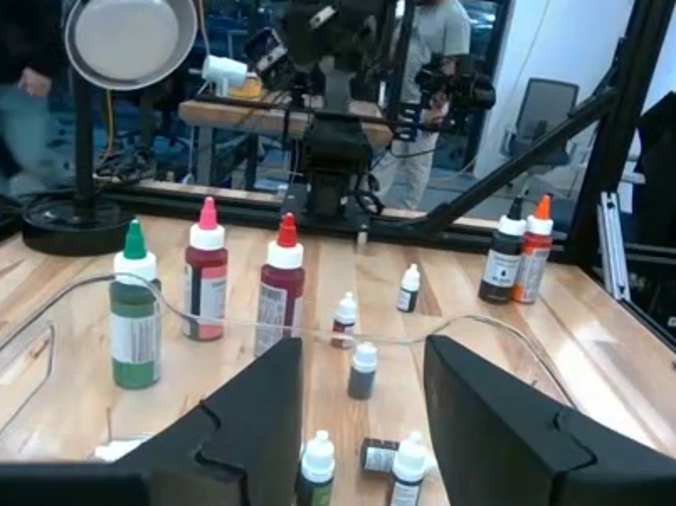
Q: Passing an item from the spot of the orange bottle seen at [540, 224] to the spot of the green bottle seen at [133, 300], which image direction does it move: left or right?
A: left
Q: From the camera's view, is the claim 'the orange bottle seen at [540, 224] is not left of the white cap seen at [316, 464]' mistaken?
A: no
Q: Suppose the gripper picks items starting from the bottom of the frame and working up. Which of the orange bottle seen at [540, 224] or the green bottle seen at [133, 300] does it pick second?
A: the orange bottle
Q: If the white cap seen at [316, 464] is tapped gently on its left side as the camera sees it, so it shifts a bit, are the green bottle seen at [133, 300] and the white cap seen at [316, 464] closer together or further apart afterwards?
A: further apart
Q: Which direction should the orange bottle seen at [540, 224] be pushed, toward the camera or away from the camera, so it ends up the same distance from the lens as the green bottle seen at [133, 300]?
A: toward the camera
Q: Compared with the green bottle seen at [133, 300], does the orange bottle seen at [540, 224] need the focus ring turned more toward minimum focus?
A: no
